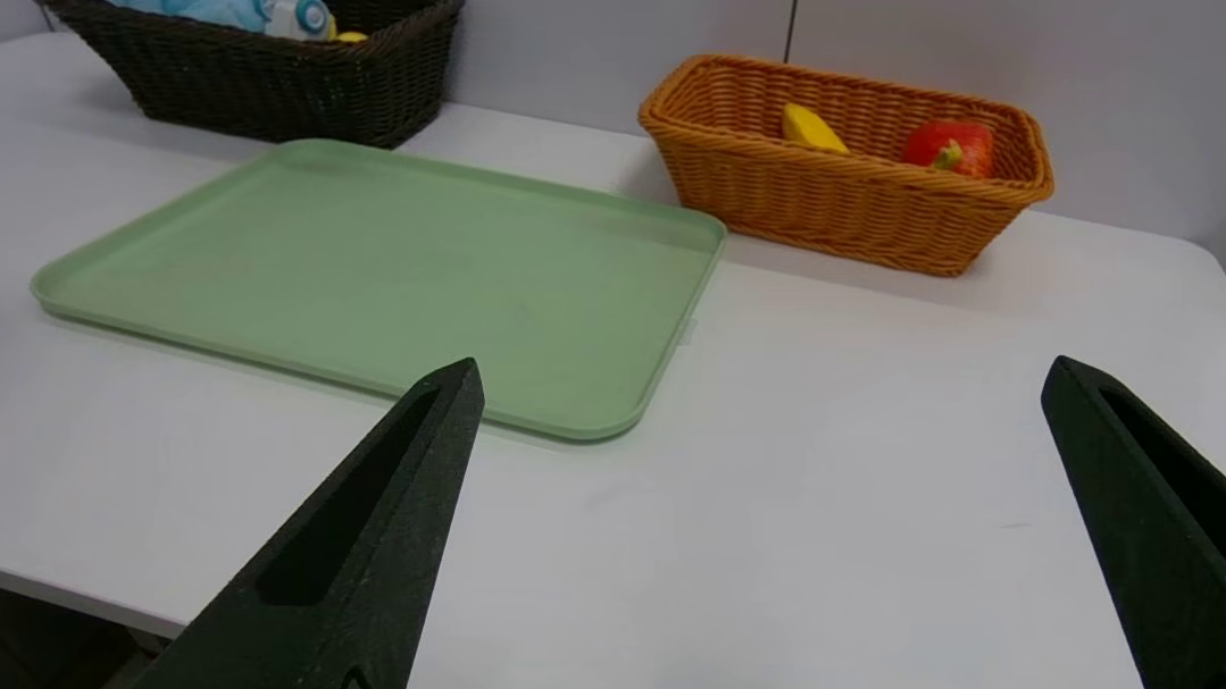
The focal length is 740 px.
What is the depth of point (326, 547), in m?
0.082
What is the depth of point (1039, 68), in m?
0.595
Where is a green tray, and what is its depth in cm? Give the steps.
Pixel: (384, 279)
Opposite edges: (124, 224), (680, 336)
Size in pixels = sqrt((680 - 124)**2 + (336 - 224)**2) = 567 px
Physical size ~ 38.2 cm
Depth = focal length * physical size / size in pixels = 740 * 38.2 / 567 = 49.9 cm
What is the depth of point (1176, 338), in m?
0.517
